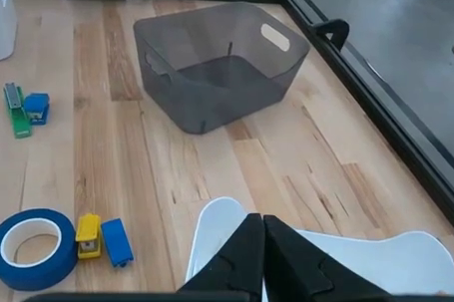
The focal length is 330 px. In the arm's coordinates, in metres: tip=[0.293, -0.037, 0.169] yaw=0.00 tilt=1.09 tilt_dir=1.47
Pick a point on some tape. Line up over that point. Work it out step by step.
Tape: at (30, 276)
Going straight down, the gripper lands: below the image
Offset right in the image ≈ -0.132 m
Offset up in the image ≈ 0.040 m
Image right, in the arm's axes = (cos(yaw), sin(yaw)) = (cos(0.00), sin(0.00)) = (1.000, 0.000)
Image up, in the arm's axes = (-sin(yaw), cos(yaw)) = (0.000, 1.000)
Move = offset right × image right + offset up × image up = -0.132 × (1.000, 0.000) + 0.040 × (0.000, 1.000) = (-0.132, 0.040) m
Target = tip + move = (0.293, -0.037) + (-0.132, 0.040) = (0.161, 0.003) m
Distance to move = √((-0.132)² + 0.040²) = 0.138 m
Already lined up (within 0.02 m)? 0.138 ≥ 0.02, so no
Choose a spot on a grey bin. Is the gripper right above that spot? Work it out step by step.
Grey bin: at (222, 55)
Going straight down, the gripper lands: below the image
Offset right in the image ≈ 0.005 m
Offset up in the image ≈ 0.414 m
Image right, in the arm's axes = (cos(yaw), sin(yaw)) = (cos(0.00), sin(0.00)) = (1.000, 0.000)
Image up, in the arm's axes = (-sin(yaw), cos(yaw)) = (0.000, 1.000)
Move = offset right × image right + offset up × image up = 0.005 × (1.000, 0.000) + 0.414 × (0.000, 1.000) = (0.005, 0.414) m
Target = tip + move = (0.293, -0.037) + (0.005, 0.414) = (0.298, 0.377) m
Distance to move = √(0.005² + 0.414²) = 0.414 m
Lined up (within 0.02 m)? 0.414 ≥ 0.02, so no
